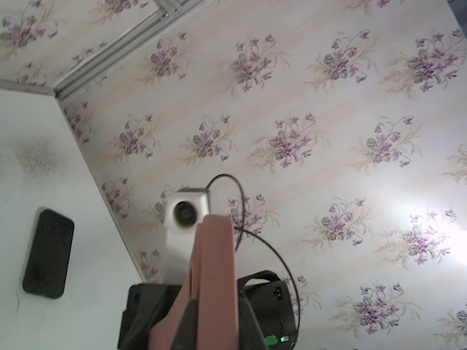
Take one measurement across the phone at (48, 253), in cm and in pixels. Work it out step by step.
Actual size ≈ 7.0 cm
Opposite edges: (30, 249), (68, 258)
Size in the image = √((68 − 30)² + (258 − 249)²) = 39 px
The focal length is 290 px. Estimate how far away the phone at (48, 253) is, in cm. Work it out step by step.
Distance from the camera = focal length × actual size ÷ size in the image = 290 × 7.0 ÷ 39 = 52.1 cm
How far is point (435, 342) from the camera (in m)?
0.70
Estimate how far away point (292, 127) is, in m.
0.74
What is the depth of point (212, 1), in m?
0.74
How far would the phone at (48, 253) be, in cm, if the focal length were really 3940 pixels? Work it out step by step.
Distance from the camera = focal length × actual size ÷ size in the image = 3940 × 7.0 ÷ 39 = 707.2 cm
